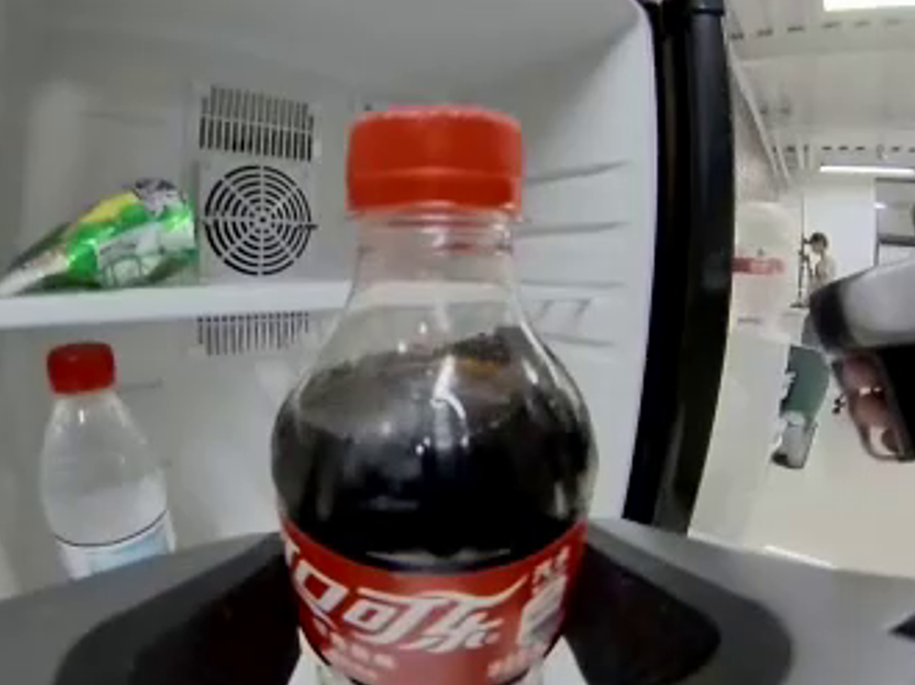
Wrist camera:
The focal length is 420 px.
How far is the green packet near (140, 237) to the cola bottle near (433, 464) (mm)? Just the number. 157
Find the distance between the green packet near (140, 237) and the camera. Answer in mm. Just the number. 154
